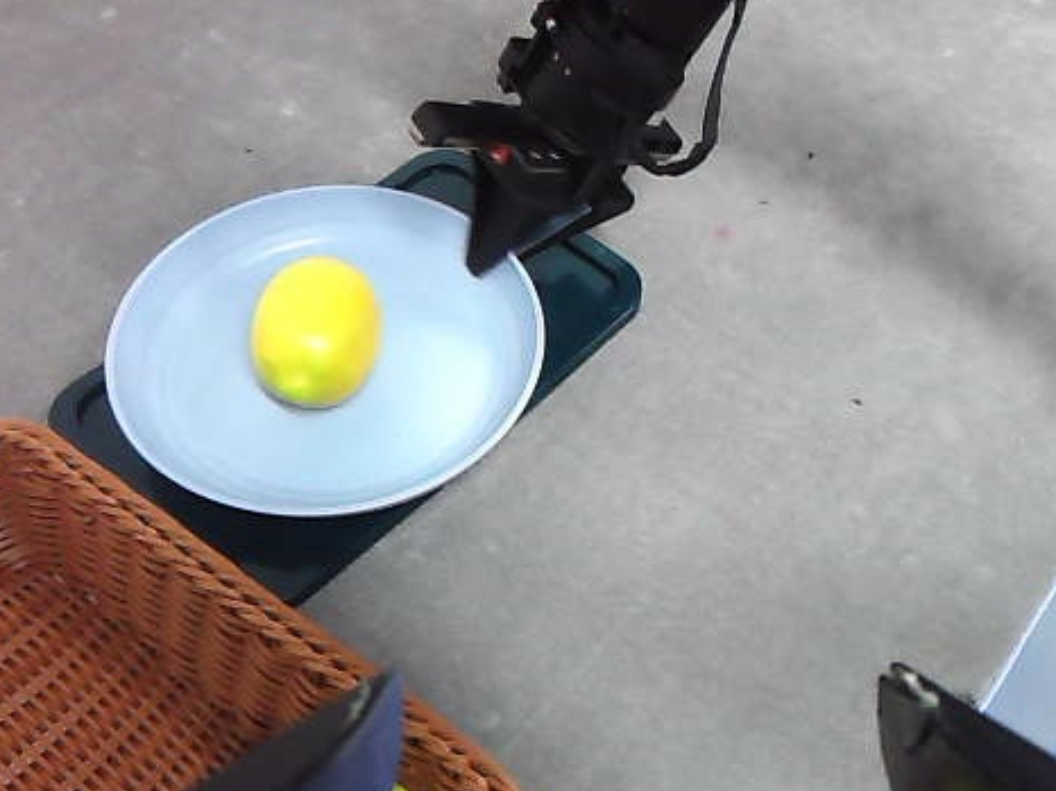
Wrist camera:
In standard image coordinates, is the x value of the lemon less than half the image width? yes
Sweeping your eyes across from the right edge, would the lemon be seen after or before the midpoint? after
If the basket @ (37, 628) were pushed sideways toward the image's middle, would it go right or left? right
